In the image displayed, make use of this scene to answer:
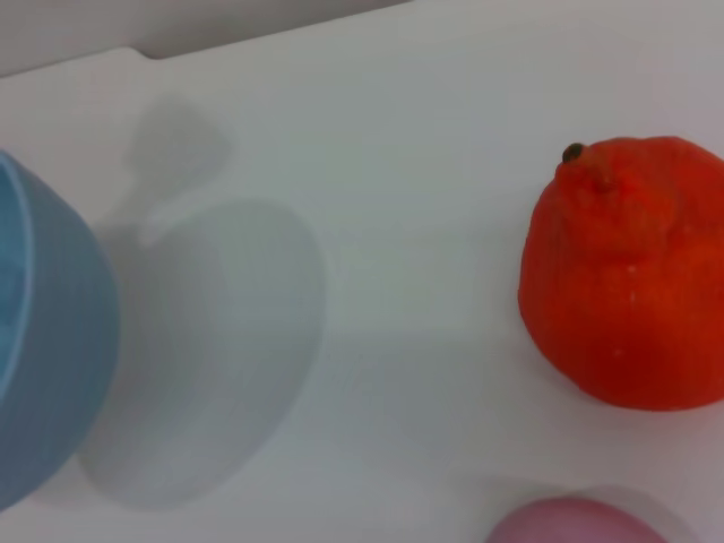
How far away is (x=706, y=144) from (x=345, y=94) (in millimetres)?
185

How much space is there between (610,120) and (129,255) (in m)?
0.266

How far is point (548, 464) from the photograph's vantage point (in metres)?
0.228

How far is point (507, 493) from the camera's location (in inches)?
9.06

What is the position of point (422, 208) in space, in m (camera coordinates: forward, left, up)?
(0.307, -0.024, 0.029)

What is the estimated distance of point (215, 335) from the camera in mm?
332

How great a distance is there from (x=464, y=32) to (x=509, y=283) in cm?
14.9

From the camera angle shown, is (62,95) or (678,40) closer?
(678,40)

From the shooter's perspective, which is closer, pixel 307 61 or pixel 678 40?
pixel 678 40

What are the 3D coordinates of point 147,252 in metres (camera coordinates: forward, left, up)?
(0.387, 0.125, 0.011)

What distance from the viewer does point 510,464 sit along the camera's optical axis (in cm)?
23.4

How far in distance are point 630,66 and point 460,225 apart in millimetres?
97

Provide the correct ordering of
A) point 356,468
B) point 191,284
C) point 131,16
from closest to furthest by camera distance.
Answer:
1. point 356,468
2. point 191,284
3. point 131,16

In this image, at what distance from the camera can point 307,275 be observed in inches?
12.67

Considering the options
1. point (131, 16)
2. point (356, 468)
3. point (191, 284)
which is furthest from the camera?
point (131, 16)

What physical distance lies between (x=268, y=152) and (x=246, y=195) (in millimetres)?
28

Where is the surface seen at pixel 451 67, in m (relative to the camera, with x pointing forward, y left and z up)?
(0.341, -0.041, 0.102)

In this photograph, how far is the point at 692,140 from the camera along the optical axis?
259mm

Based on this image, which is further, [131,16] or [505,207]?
[131,16]

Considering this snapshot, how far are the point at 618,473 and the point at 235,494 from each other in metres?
0.151

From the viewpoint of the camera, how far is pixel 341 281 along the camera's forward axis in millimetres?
310

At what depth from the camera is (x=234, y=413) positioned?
0.996 ft

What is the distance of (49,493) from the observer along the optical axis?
13.14 inches
